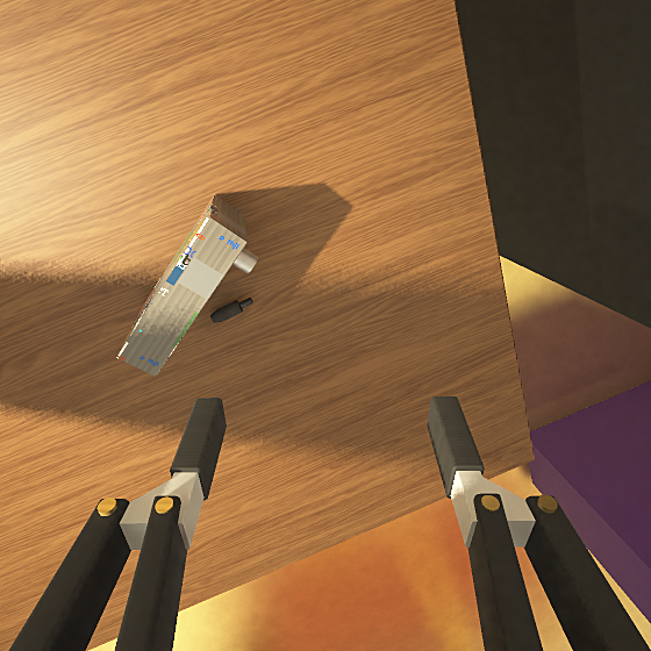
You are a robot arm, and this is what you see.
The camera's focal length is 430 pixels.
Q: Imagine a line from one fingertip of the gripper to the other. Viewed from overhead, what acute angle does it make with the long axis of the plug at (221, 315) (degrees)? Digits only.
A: 23
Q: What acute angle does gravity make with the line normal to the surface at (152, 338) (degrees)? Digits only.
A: 0
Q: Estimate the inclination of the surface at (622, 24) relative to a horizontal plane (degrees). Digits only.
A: 90
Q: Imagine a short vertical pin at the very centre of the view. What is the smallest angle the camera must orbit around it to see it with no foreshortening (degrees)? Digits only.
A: 63
